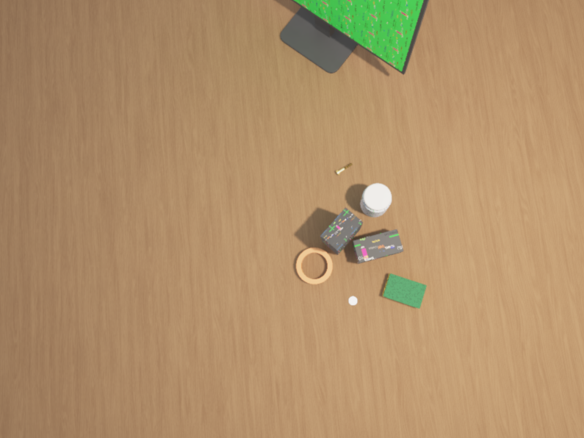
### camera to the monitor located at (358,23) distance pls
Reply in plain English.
I'd estimate 1.15 m.

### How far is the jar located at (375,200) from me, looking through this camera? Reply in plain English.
The depth is 1.16 m.

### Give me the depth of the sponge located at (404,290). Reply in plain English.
Looks like 1.21 m.

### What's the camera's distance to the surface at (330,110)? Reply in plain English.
1.34 m.

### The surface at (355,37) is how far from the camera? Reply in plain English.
About 1.23 m from the camera.

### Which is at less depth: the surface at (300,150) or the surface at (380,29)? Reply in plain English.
The surface at (380,29), it seems.

